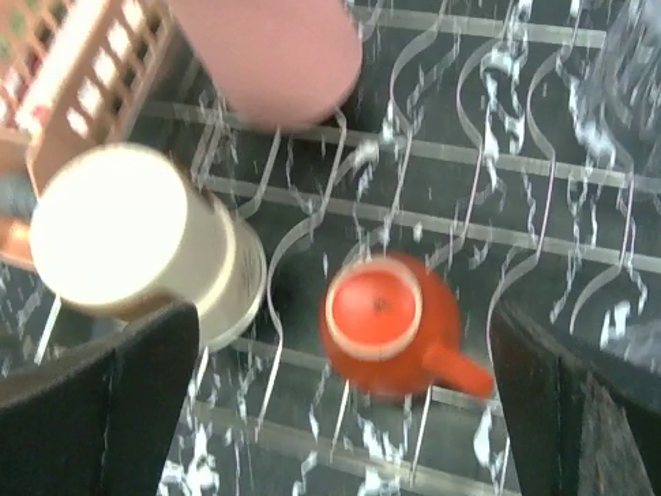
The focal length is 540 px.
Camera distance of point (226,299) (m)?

Around 0.252 metres

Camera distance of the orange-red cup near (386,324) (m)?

Around 0.207 metres

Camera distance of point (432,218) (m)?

Around 0.320 metres

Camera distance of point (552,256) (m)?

Around 0.296 metres

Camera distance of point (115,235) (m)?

Around 0.209 metres

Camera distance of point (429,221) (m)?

Around 0.320 metres

